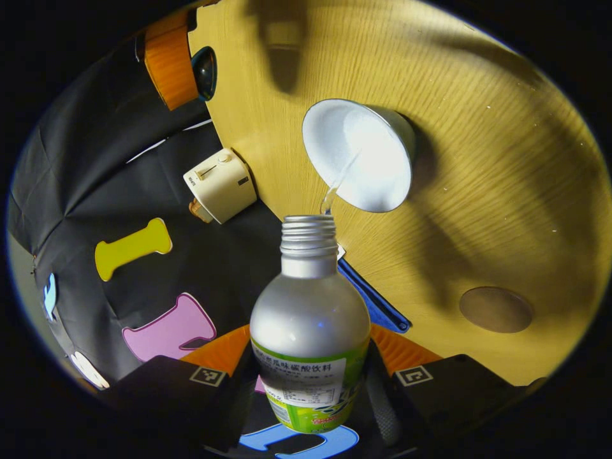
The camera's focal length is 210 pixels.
[INFO] distance point (388, 238) to the bottle seen at (310, 331): 19.3 cm
[INFO] Distance (point (355, 214), point (185, 325)): 44.5 cm
[INFO] the bottle seen at (310, 331) camera distance: 7.4 cm
[INFO] lens-to-point (355, 214) distance: 26.2 cm
[INFO] range to point (183, 234): 51.0 cm
[INFO] closest between point (388, 238) and point (284, 303): point (284, 303)
[INFO] measured depth of point (387, 357): 7.8 cm
